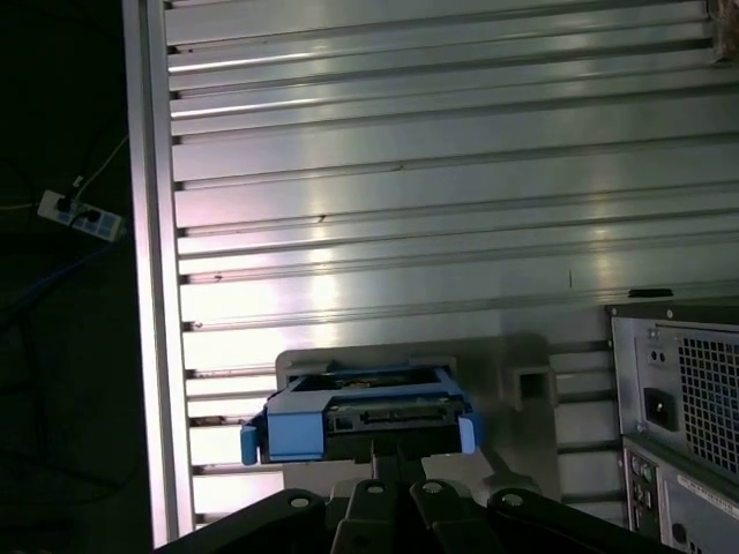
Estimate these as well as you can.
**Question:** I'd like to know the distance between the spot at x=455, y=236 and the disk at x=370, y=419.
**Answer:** 201mm

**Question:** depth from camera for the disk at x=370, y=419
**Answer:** 219mm

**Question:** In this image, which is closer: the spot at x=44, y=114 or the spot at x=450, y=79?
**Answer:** the spot at x=450, y=79

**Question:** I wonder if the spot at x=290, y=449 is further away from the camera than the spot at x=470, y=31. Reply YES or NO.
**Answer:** NO

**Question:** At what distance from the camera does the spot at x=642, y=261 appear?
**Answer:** 366mm

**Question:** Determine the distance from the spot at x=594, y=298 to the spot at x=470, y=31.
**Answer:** 244mm

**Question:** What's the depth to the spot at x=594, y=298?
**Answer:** 367mm

